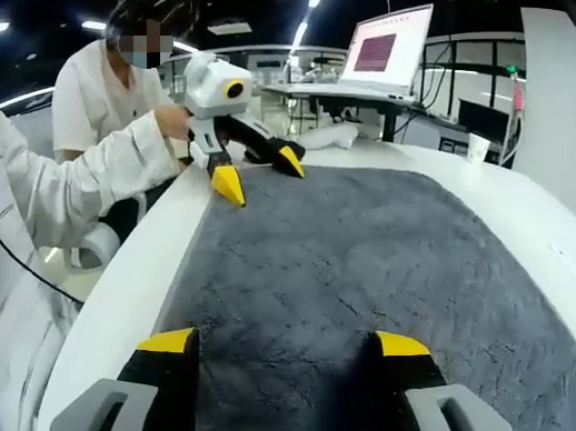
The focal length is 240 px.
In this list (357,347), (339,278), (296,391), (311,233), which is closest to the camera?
(296,391)

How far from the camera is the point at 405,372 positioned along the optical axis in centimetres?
6.4

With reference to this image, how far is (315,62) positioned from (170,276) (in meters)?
6.568

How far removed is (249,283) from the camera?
0.148 meters

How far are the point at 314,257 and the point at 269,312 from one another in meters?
0.059

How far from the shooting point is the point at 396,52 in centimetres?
39.9

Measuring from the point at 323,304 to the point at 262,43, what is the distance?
678.5cm

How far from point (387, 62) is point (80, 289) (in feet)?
3.287

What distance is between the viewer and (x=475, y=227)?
21.6 centimetres

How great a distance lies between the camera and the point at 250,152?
0.337m

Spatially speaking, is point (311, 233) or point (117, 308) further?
point (311, 233)

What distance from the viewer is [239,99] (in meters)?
0.273

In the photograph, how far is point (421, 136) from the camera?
6.206ft

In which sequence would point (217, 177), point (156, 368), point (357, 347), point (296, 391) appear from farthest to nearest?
point (217, 177), point (357, 347), point (296, 391), point (156, 368)

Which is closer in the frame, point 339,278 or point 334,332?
point 334,332

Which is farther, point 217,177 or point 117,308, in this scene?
point 217,177

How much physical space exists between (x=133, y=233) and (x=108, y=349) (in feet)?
0.423

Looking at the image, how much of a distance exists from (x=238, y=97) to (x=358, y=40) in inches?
21.86

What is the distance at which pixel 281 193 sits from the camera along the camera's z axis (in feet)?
0.865

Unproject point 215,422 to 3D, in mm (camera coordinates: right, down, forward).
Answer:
(-31, 92, 70)

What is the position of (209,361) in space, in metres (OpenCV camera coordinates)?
(-0.039, 0.074, 0.098)

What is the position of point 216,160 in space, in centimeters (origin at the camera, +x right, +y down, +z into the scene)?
(-7.7, -6.0, 24.2)

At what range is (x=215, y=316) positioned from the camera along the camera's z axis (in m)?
0.124
